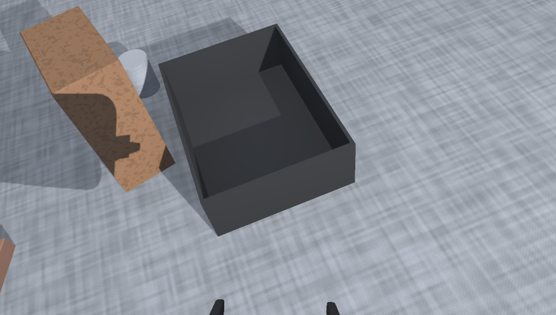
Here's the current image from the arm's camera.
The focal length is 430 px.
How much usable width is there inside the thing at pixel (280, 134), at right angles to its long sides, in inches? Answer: ~3.1 in
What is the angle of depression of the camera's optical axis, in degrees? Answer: ~52°
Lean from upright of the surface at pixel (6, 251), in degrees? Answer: ~0°
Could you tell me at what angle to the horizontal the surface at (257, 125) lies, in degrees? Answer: ~0°
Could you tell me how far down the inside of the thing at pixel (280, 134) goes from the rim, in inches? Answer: ~1.3 in
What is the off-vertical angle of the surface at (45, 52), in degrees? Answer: ~90°
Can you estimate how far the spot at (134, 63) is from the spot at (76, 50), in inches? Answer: ~3.2 in
